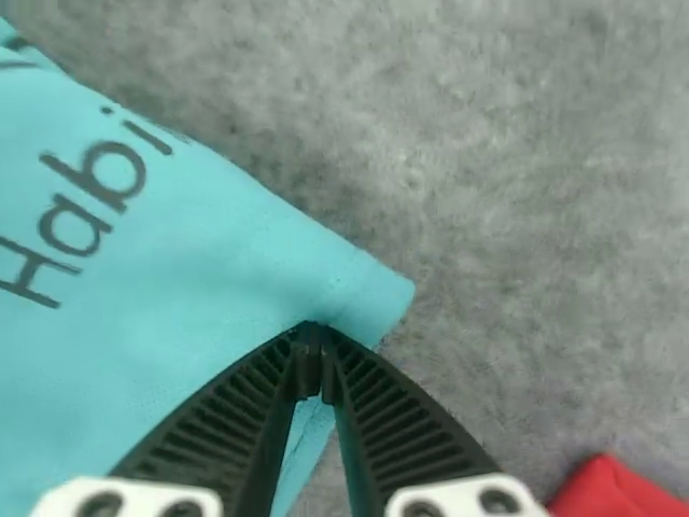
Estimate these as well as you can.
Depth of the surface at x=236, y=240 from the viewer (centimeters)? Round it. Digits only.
12
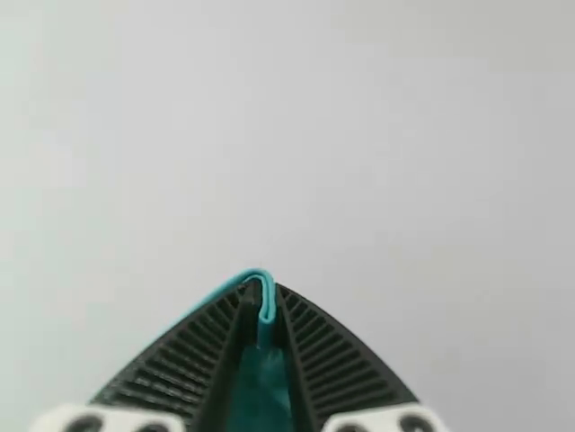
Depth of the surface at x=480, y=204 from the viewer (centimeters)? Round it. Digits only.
39
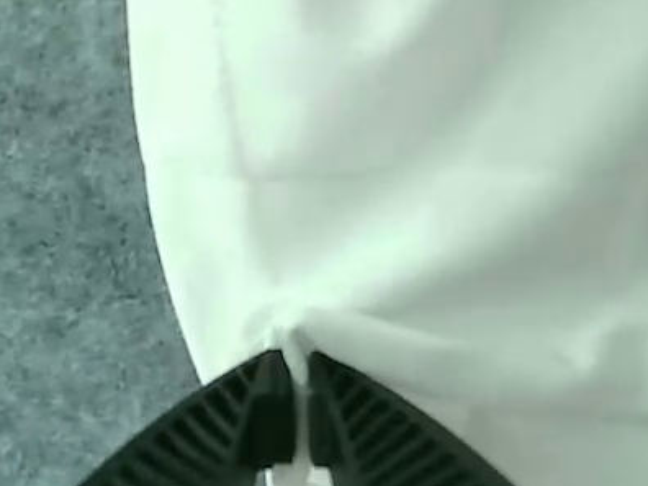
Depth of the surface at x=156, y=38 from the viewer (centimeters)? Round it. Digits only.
13
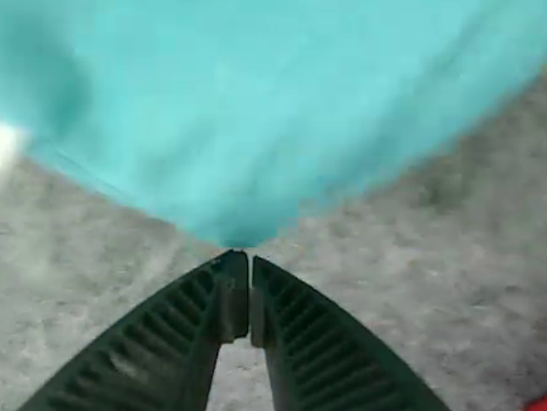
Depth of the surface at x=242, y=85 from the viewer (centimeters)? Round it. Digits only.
13
